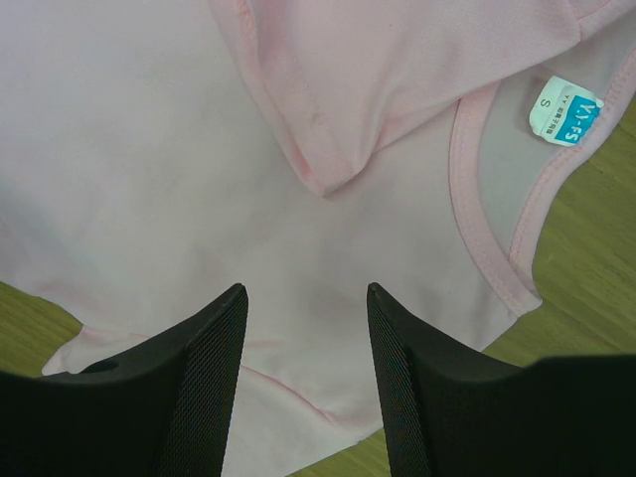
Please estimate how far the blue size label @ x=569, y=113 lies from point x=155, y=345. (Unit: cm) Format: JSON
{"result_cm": 19.3}
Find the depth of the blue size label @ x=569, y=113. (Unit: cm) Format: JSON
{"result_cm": 17.6}
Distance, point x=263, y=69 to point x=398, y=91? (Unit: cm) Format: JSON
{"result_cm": 6.6}
